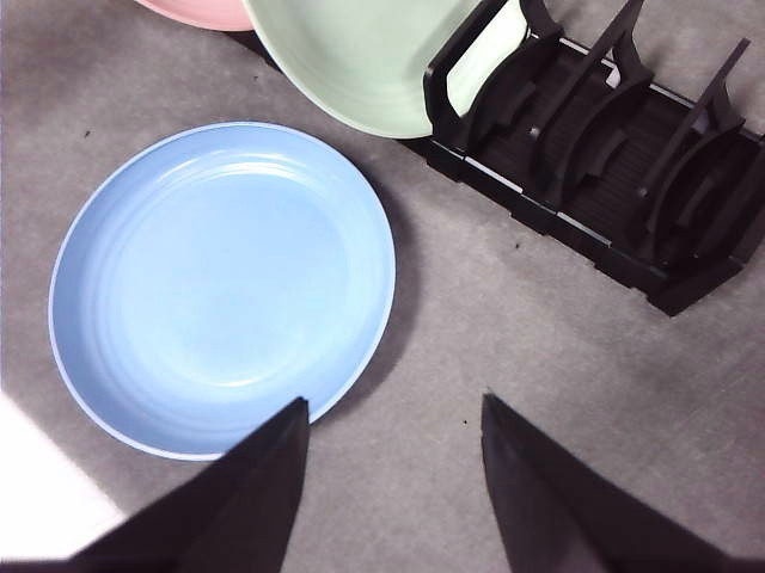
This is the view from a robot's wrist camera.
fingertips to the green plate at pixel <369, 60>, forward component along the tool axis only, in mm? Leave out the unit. 230
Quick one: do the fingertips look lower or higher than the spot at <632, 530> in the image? higher
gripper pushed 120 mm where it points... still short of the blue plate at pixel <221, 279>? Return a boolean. true
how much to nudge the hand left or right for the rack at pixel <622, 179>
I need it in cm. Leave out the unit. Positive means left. -13.4
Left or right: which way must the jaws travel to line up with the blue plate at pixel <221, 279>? left
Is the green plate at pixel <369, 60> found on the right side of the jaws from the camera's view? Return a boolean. false
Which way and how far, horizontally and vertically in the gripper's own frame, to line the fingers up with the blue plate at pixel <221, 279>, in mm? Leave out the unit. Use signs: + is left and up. 103, -43
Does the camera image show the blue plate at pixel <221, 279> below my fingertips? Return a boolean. false
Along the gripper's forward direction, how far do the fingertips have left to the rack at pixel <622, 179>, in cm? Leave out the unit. 21.4
